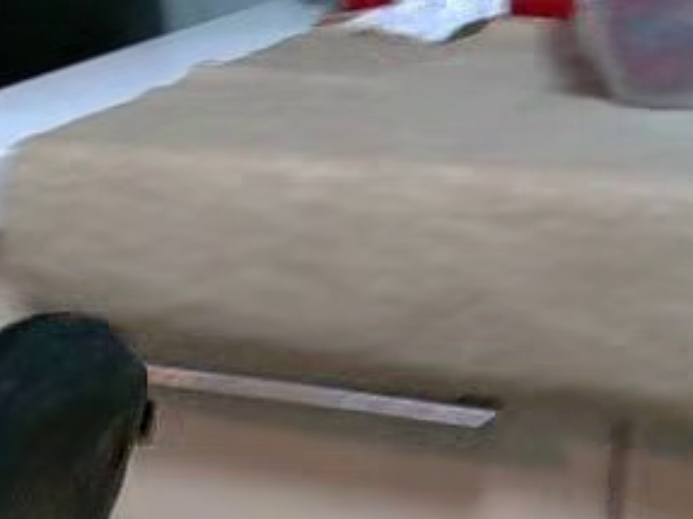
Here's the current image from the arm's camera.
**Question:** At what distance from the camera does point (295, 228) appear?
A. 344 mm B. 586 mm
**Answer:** A

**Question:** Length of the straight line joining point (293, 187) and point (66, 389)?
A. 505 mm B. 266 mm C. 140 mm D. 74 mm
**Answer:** B

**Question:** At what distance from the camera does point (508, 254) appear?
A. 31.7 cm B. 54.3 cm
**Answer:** A

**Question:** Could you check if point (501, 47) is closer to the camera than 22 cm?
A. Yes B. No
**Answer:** B

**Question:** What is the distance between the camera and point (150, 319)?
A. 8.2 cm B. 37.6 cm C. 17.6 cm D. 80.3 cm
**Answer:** B

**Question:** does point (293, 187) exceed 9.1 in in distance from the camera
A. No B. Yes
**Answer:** B

